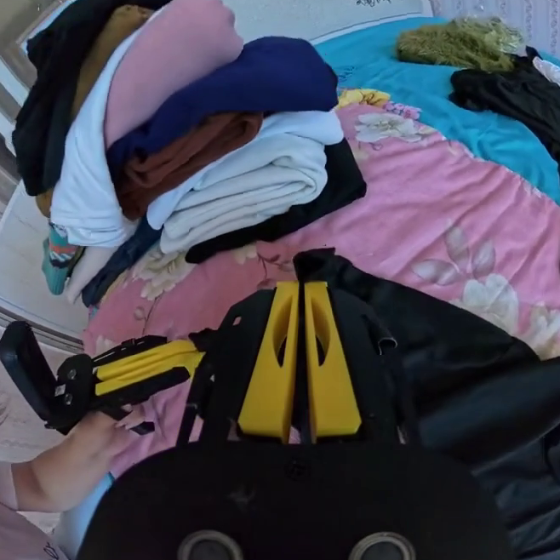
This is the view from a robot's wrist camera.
depth at the point at x=210, y=221 = 34.3 cm
the point at x=361, y=158 depth (from camera) = 33.5 cm
3D distance between the point at x=453, y=319 and the point at x=210, y=221 = 33.7 cm
distance between the point at x=236, y=151 and the point at x=361, y=158 = 19.3 cm
